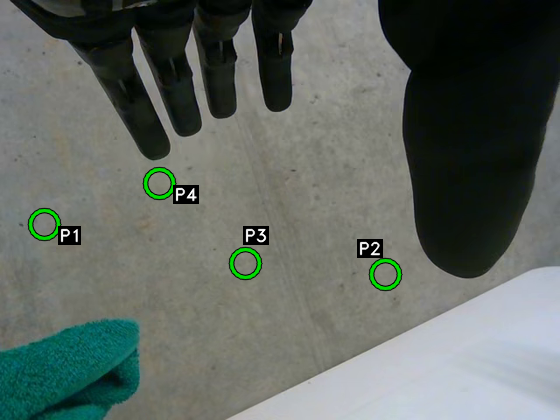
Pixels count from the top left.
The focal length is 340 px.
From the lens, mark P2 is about 30.9 inches away.
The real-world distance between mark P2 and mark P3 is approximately 12.8 inches.
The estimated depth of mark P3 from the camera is 27.7 inches.
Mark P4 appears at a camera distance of 26.6 inches.
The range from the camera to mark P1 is 24.2 inches.
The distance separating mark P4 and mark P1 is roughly 8.4 inches.
